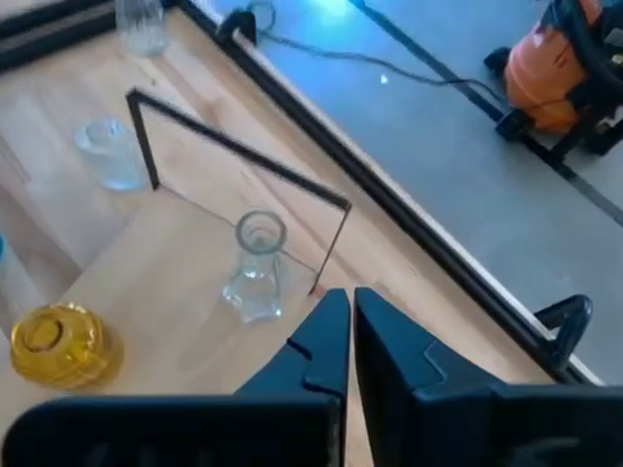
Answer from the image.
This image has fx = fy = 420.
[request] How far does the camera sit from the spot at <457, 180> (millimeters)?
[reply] About 1669 mm.
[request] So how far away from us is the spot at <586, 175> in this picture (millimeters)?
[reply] 1779 mm, roughly.
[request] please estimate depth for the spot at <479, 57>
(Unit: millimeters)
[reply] About 2040 mm.
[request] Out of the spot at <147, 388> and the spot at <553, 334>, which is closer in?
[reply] Pretty sure it's the spot at <147, 388>.
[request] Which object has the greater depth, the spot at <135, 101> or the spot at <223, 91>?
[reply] That's the spot at <223, 91>.
